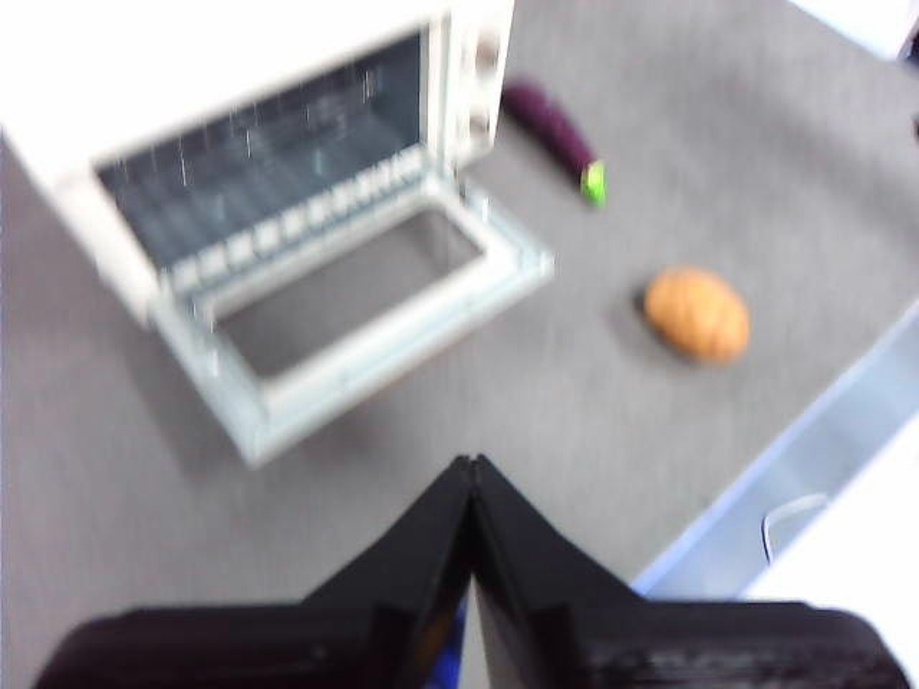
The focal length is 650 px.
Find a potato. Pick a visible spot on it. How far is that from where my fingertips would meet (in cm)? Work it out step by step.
Where the fingertips would meet: at (475, 502), depth ≈ 12.3 cm
Potato: at (694, 307), depth ≈ 55.5 cm
Forward = object depth - fingertip depth = 55.5 - 12.3 = 43.2 cm
Right of the fingertips ≈ 18.9 cm
Down from the fingertips ≈ -6.2 cm
Straight-line distance = sqrt(forward^2 + right^2 + down^2) = sqrt(43.2^2 + 18.9^2 + (-6.2)^2) = 47.6 cm
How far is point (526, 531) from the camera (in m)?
0.096
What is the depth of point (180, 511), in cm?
48.5
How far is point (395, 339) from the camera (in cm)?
50.9
